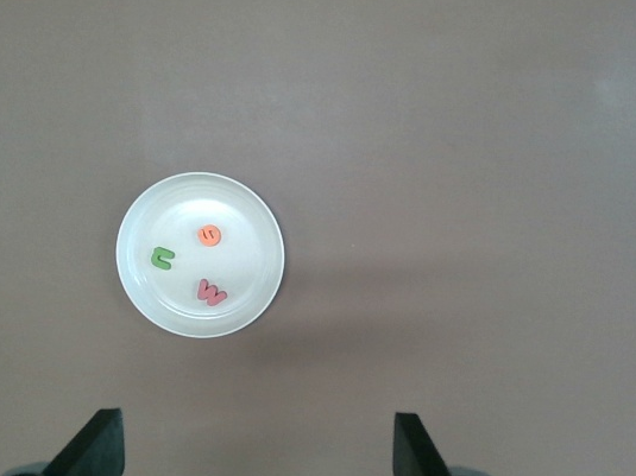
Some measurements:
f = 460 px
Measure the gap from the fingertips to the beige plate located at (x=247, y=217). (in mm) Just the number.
404

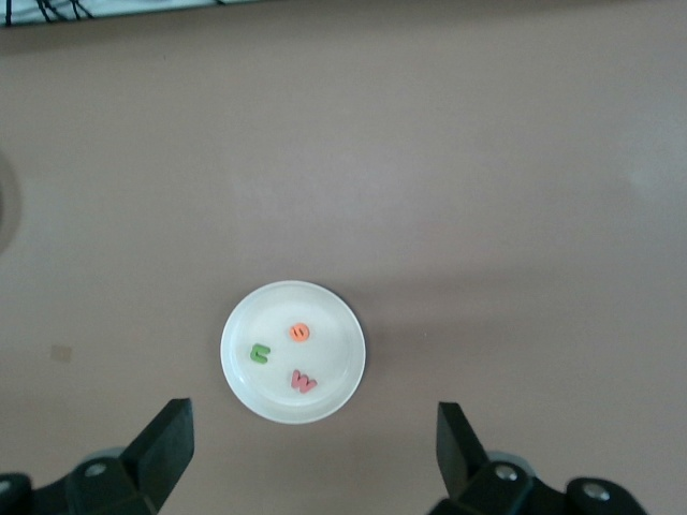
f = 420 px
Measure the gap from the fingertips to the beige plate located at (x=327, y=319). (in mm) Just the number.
414

